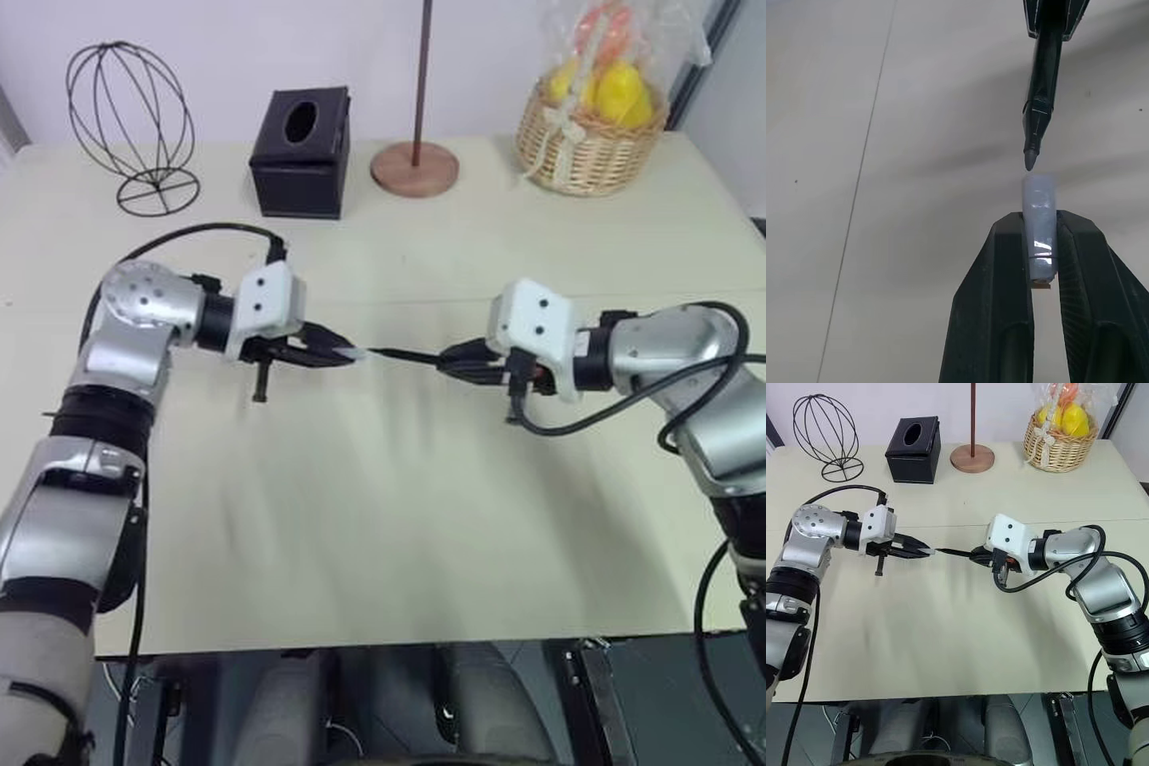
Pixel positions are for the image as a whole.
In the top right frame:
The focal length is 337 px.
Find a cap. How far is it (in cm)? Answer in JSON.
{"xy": [1038, 222], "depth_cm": 9.2}
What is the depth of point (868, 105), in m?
0.344
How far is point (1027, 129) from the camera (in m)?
0.117
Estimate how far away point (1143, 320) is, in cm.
6.1
